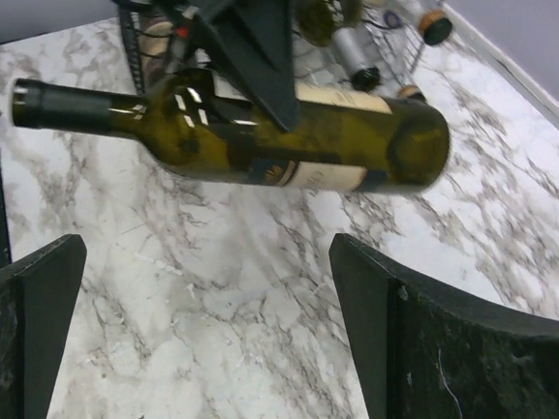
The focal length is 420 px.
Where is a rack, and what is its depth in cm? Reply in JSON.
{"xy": [399, 42], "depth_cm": 53.1}
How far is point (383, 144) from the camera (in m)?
0.28
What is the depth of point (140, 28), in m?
0.58
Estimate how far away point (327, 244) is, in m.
0.47
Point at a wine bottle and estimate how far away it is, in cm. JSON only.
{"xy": [367, 142], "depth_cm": 28.0}
